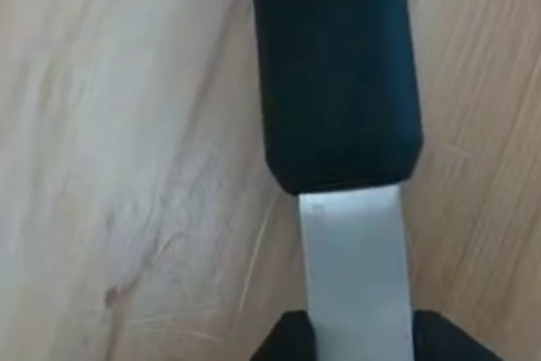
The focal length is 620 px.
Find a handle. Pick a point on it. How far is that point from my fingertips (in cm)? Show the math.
Where the fingertips would meet: at (372, 343), depth ~ 11.0 cm
Handle: at (338, 73), depth ~ 10.0 cm
Ahead = object depth - fingertip depth = 10.0 - 11.0 = -1.0 cm
Right of the fingertips ~ -0.6 cm
Down from the fingertips ~ -4.5 cm
Distance = sqrt(ahead**2 + right**2 + down**2) = sqrt((-1.0)**2 + (-0.6)**2 + (-4.5)**2) = 4.6 cm
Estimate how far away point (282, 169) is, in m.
0.103
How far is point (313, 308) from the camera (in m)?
0.105
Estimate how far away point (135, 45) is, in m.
0.114
